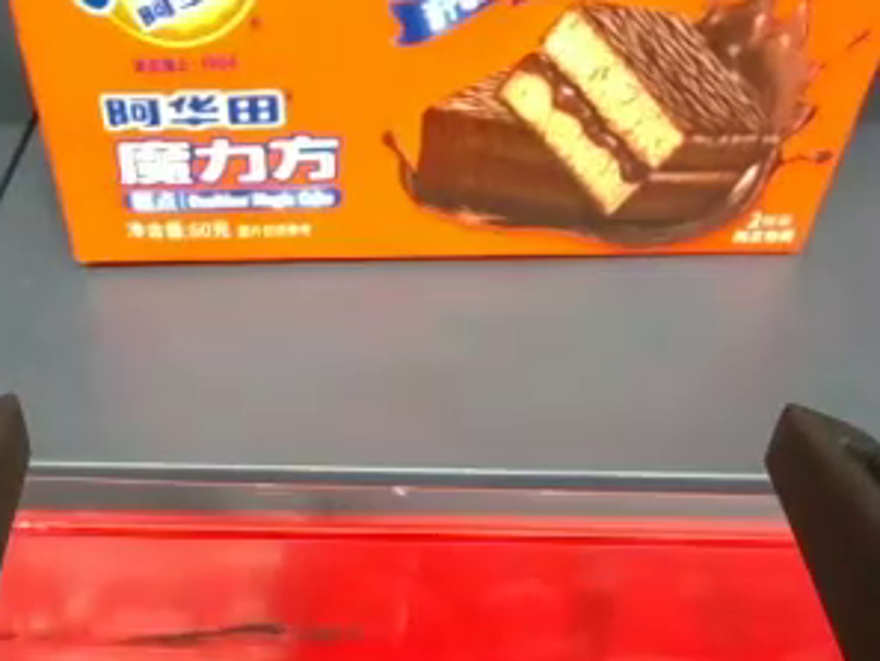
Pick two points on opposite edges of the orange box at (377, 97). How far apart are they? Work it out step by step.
Real span ≈ 18.8 cm
Edges: (34, 97), (863, 97)
Span in the image = 863 - 34 = 829 px
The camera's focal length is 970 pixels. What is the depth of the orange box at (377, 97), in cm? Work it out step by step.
Distance = focal length × real span / span in the image = 970 × 18.8 / 829 = 22.0 cm
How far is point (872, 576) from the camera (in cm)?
10.2
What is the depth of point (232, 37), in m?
0.212
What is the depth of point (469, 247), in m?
0.251
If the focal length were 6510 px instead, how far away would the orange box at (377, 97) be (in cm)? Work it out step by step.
Distance = focal length × real span / span in the image = 6510 × 18.8 / 829 = 147.6 cm
